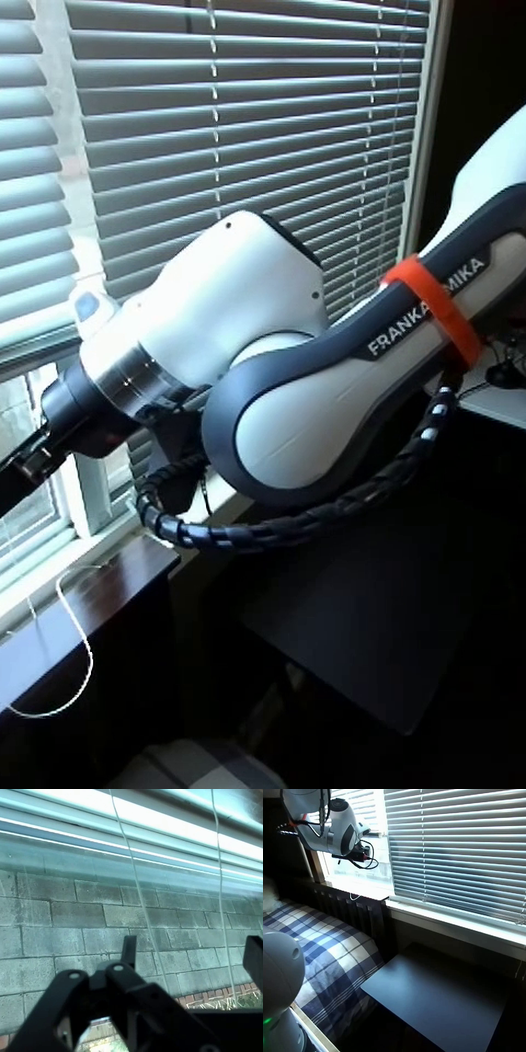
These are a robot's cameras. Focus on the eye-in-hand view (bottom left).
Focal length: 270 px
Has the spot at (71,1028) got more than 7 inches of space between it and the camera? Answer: no
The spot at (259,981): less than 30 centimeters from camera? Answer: yes
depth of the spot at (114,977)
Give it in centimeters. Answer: 11.5 centimeters.
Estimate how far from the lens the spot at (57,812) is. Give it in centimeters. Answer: About 32.7 centimeters from the camera.
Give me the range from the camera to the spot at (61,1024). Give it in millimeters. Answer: About 88 millimeters from the camera.
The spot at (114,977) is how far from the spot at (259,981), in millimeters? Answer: 82 millimeters
